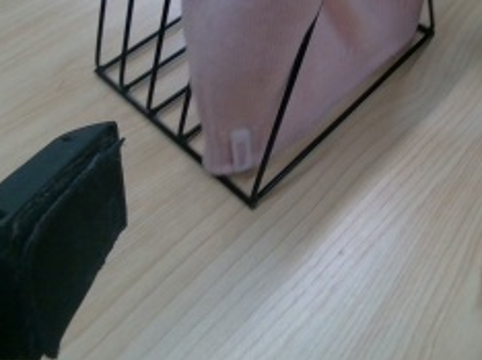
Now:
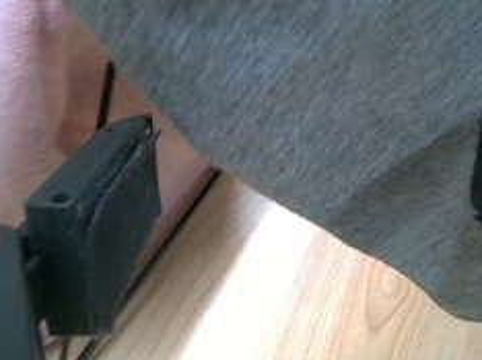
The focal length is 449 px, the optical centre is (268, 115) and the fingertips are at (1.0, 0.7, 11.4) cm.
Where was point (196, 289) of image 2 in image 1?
[357, 164]
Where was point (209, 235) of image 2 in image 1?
[377, 120]
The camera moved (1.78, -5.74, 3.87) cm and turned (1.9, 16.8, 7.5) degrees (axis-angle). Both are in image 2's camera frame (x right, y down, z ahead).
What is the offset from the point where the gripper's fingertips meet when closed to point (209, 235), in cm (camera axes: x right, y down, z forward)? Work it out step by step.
Same point in image 1: (377, 120)
Lens distortion: small
Corrected for the turn = (377, 120) rotated by (-1.9, -16.8, -7.5) degrees = (244, 129)
Disparity in y = 129 - 235 = -106 px
Pixels from centre = 129 - 115 = 14 px
Depth = (focal length * move down - pixels from centre * move ahead) / disparity = (449 * (-5.74) - 14 * 3.87) / (-106) = (-2577.26 - 54.18) / (-106) = -2631.44 / (-106) = 24.8 cm
Right of the camera = (x - centre x) * depth / focal length = (209 - 268) * 24.8 / 449 = -3.3 cm
Down from the camera = (y - centre y) * depth / focal length = (235 - 115) * 24.8 / 449 = 6.6 cm
From the fingertips = (right, down, depth) - fingertips = (-3.3, 6.6, 24.8) - (1.0, 0.7, 11.4) = (-4.3, 5.9, 13.4) cm
Between the fingers? no
